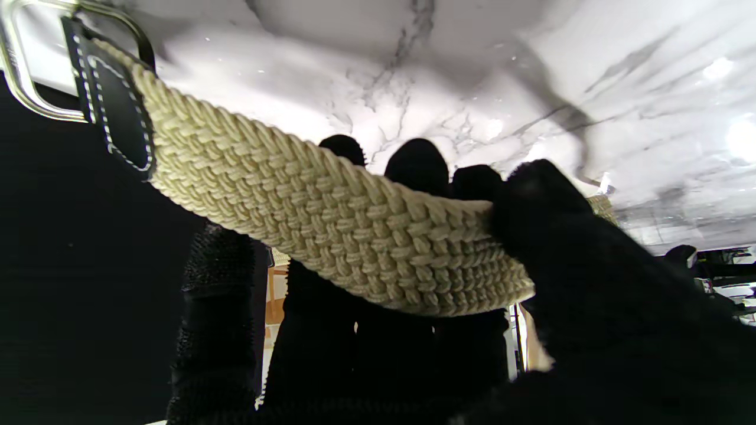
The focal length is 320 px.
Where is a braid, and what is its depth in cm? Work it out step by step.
Location: (332, 225)
Edge pixels: (278, 250), (321, 148)
Size in pixels = √((321 - 278)² + (250 - 148)²) = 111 px
Actual size ≈ 3.1 cm
Depth = focal length × actual size / size in pixels = 320 × 3.1 / 111 = 8.9 cm
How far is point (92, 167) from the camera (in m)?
0.15
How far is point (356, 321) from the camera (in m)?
0.10
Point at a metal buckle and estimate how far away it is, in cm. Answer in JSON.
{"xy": [36, 71], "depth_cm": 12.8}
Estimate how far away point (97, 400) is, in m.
0.13
